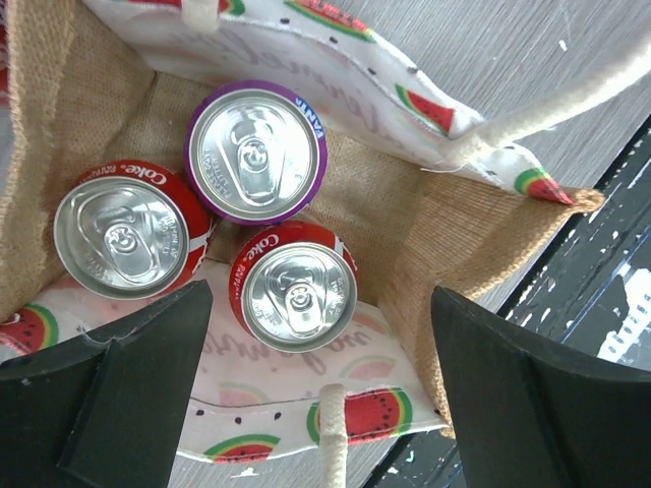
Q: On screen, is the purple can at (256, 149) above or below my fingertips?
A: In the photo, the purple can at (256, 149) is above the fingertips.
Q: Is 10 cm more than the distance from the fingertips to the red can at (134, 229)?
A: Yes
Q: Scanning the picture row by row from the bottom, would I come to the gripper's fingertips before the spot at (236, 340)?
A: No.
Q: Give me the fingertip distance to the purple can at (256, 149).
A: 6.5 cm, roughly.
